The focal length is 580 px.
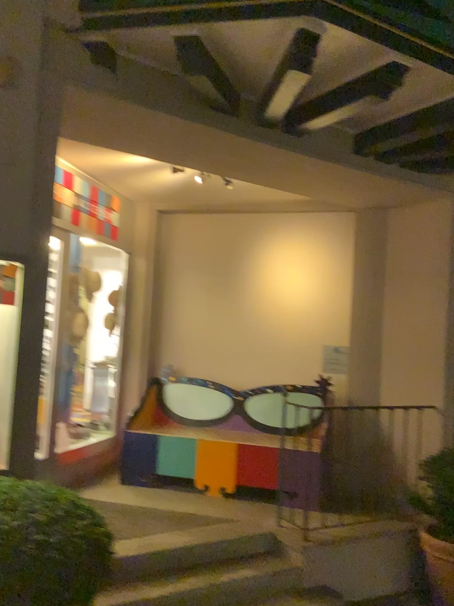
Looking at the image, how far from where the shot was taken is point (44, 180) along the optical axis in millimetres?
2752

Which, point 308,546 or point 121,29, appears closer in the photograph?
point 121,29

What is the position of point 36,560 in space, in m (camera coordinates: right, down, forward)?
(-0.64, 0.86, 1.96)

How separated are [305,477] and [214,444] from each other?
0.82 meters

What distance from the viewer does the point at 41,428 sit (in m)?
2.83

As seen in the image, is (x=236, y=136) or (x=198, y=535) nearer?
(x=236, y=136)

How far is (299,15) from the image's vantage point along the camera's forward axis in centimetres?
261

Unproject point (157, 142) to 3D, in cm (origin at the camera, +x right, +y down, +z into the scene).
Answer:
(-43, -100, 364)

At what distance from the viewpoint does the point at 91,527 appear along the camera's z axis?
224 cm

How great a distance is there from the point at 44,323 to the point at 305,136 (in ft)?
6.24

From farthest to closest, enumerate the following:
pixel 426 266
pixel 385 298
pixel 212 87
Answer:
1. pixel 385 298
2. pixel 426 266
3. pixel 212 87

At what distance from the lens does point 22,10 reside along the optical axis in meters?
2.70

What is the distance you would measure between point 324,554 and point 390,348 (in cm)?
180

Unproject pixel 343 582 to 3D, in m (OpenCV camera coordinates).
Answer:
(0.77, 1.83, 3.81)

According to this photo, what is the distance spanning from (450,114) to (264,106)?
1051mm

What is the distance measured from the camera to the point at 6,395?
106 inches

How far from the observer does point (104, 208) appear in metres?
4.99

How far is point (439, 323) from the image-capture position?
442 centimetres

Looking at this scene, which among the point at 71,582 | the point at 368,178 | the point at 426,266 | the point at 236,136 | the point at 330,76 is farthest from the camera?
the point at 426,266

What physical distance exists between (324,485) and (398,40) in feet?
10.4

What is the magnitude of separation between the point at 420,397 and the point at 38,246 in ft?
10.5

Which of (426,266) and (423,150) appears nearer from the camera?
(423,150)

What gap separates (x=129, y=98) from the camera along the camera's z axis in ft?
10.0
